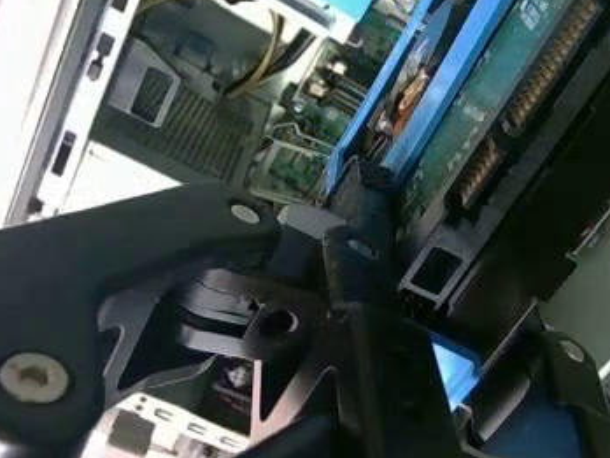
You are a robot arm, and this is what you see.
What's the z-distance of the disk at (528,67) from the camera? Give it in inches. Answer: ~4.3 inches
Tell me the distance from the viewpoint to the spot at pixel (211,346). Give it in inches. Answer: ~4.3 inches
Taking depth into account, what's the distance between the disk at (528,67) and the spot at pixel (211,346)? Give it in inches. Answer: ~2.6 inches
Where along the depth axis is the spot at pixel (367,232), counting from the camera? Give it in inches. Answer: ~5.0 inches
For this image, determine the depth of the spot at pixel (260,290). Give it in inches. Answer: ~4.3 inches
